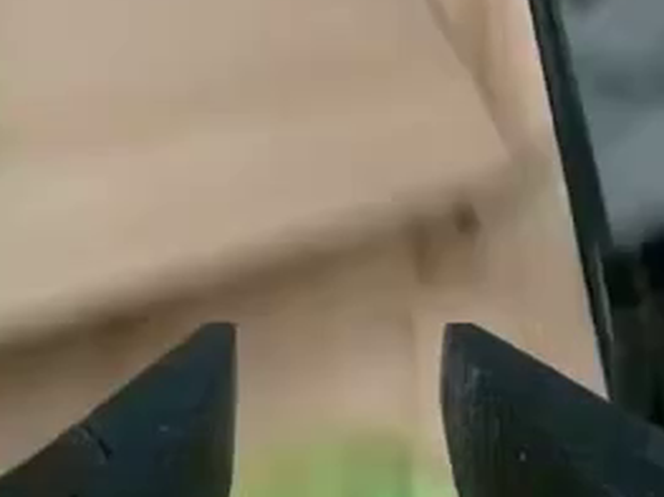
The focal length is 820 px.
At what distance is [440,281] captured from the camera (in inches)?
14.40

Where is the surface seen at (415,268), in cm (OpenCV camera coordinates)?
(3.6, 0.9, 36.3)

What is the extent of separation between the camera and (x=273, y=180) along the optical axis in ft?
0.991

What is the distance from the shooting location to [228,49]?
322mm

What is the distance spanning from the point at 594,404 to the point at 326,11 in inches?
12.42

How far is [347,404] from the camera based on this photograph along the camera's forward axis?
1.058 feet

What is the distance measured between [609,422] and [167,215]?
0.713ft

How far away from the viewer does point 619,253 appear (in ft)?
1.275

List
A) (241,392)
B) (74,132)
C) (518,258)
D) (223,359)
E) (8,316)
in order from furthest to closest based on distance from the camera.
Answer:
(518,258)
(241,392)
(74,132)
(8,316)
(223,359)

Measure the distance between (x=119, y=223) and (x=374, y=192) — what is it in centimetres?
10.7

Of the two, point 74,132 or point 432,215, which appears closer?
point 74,132

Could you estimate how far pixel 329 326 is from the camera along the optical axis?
13.15 inches

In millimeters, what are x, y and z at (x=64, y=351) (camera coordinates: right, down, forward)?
(-96, 37, 287)

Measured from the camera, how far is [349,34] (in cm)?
36.8

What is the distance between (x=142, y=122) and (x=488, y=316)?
6.88 inches

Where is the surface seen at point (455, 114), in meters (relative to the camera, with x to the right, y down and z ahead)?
(0.058, -0.064, 0.394)

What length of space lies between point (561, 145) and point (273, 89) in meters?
0.182

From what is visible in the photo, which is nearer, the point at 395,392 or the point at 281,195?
the point at 281,195

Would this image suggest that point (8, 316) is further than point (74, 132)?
No

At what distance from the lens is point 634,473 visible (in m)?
0.069

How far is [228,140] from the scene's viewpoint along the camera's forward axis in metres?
0.302

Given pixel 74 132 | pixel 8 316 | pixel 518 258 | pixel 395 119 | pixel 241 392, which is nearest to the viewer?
pixel 8 316

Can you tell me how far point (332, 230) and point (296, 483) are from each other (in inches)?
3.72
